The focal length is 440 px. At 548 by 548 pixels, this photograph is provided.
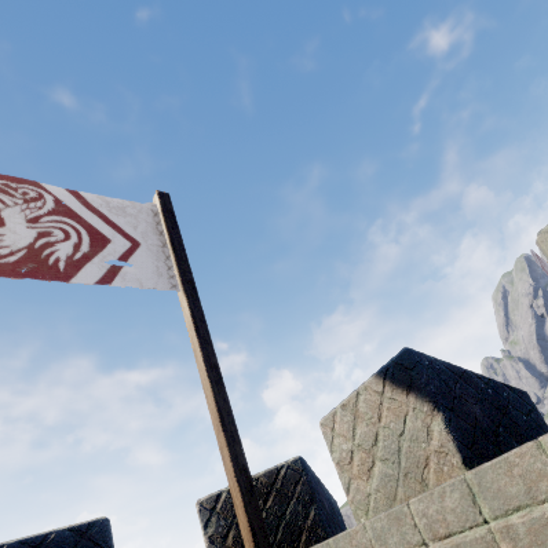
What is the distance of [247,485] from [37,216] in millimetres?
3586

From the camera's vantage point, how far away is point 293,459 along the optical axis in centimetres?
483

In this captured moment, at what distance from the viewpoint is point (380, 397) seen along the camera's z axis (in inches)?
129

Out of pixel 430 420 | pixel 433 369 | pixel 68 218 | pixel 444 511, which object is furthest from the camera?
pixel 68 218

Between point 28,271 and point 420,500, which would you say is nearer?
point 420,500

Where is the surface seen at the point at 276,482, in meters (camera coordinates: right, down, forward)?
(0.03, 2.39, 4.74)

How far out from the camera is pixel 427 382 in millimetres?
2937

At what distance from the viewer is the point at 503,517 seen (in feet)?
6.71

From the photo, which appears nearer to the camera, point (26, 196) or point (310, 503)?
point (310, 503)

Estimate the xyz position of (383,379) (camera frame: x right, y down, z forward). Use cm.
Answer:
(86, 83, 326)

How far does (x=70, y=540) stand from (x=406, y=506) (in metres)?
3.12

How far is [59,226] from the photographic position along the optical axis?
528 cm

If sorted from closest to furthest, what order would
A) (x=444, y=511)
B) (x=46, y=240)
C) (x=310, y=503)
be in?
(x=444, y=511)
(x=310, y=503)
(x=46, y=240)

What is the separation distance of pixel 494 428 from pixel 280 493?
8.86 ft

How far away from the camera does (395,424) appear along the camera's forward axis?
10.2ft

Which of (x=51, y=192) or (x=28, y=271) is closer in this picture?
(x=28, y=271)

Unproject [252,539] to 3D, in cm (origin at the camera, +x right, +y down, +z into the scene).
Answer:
(-19, 242, 375)

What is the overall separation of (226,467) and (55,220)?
3.24 meters

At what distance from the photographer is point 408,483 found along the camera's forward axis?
2955mm

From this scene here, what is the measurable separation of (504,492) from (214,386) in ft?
10.5

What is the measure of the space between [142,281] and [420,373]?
3462 millimetres

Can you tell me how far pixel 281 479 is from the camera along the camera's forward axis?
15.5 ft

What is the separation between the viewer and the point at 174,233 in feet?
19.5
